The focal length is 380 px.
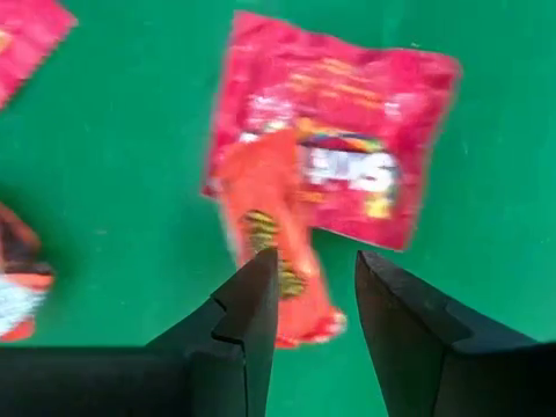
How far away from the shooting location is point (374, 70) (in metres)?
0.136

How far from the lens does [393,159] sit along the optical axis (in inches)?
5.36

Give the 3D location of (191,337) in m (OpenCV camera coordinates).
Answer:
(-0.014, 0.021, 0.061)

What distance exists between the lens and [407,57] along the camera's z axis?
13.5cm

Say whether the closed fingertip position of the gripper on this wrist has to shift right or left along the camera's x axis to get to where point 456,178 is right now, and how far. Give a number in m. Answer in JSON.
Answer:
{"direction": "right", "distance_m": 0.056}

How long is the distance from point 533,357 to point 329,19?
136mm

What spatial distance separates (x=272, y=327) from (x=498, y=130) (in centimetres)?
11.7

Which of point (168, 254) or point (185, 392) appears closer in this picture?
point (185, 392)

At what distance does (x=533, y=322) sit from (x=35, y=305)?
197 mm

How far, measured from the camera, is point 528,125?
142mm

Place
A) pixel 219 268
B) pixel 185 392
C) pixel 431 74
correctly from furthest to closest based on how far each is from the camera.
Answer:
pixel 219 268, pixel 431 74, pixel 185 392

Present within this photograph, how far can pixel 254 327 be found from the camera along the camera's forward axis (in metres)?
0.069

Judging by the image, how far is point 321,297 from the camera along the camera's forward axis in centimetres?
12.8

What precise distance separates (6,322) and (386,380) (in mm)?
140

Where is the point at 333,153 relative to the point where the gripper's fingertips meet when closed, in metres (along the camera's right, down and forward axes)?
(0.006, -0.038, 0.028)

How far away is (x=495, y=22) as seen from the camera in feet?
0.457

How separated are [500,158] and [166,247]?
13.8 cm

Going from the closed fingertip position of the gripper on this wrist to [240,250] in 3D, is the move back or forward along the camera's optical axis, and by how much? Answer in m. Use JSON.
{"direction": "forward", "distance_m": 0.025}

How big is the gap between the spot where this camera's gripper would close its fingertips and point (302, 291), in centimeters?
2.1

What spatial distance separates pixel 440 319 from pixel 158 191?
12.0cm

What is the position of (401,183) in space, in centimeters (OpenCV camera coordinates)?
(4.6, -0.9, 13.7)

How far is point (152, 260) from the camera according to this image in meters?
0.157

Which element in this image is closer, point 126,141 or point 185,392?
point 185,392

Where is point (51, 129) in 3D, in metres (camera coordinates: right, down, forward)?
(-0.092, -0.032, 0.154)

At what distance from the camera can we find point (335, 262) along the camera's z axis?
0.152m

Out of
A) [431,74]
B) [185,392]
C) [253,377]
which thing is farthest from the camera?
[431,74]
